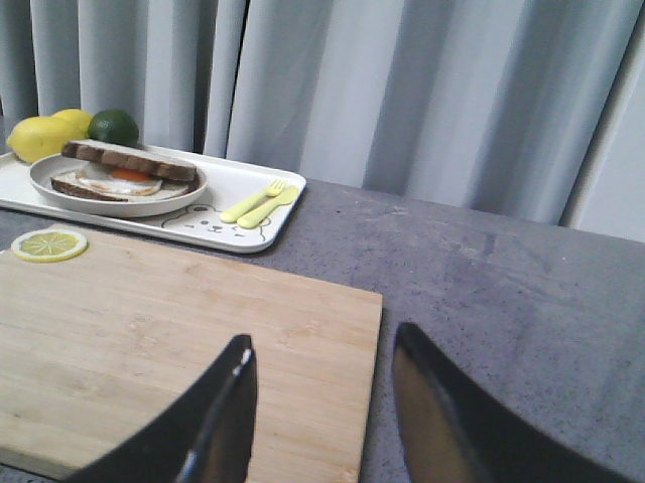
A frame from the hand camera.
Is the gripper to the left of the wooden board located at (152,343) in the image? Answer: No
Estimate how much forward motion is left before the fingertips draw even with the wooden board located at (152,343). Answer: Roughly 20.0 cm
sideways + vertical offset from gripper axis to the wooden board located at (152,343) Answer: Left: 12.1 cm; down: 12.6 cm
